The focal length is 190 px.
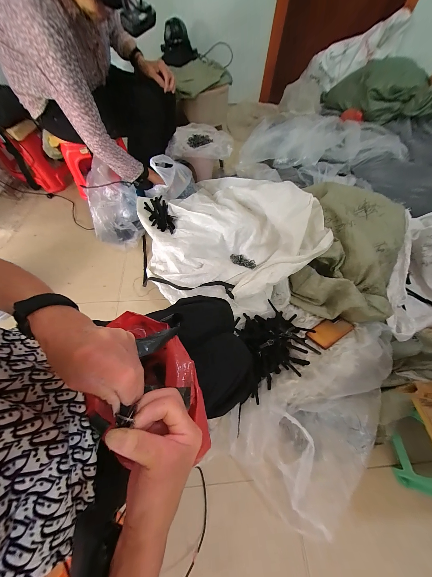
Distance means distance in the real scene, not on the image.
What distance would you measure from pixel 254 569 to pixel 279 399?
432 mm

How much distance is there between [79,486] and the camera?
0.889 ft

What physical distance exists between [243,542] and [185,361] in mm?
648

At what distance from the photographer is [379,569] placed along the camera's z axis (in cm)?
58.4

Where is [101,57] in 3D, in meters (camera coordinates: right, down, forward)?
(-0.416, -0.840, 0.692)

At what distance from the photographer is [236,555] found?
512 mm

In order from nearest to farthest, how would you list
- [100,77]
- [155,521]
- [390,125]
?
1. [155,521]
2. [100,77]
3. [390,125]

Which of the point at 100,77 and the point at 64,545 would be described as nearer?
the point at 64,545

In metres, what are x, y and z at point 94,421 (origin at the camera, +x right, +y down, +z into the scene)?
(-0.185, 0.202, 0.289)

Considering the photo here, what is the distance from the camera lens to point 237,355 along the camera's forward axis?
39.3 cm

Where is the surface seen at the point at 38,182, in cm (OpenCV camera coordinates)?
(-96.3, -57.3, 103.0)

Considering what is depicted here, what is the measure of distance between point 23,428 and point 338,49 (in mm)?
2435

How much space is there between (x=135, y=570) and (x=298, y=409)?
0.554m

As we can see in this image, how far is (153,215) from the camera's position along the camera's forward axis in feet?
2.679

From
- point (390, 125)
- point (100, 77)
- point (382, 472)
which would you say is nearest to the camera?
point (382, 472)

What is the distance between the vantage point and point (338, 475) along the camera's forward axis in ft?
1.646

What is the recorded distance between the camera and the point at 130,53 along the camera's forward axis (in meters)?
0.770

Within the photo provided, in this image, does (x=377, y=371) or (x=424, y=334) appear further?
(x=424, y=334)

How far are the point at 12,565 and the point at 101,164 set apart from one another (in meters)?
1.098

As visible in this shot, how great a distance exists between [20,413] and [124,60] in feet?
4.117

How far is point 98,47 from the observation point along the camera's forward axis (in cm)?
62.7

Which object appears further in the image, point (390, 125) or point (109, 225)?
point (390, 125)

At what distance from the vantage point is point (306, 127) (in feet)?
3.421
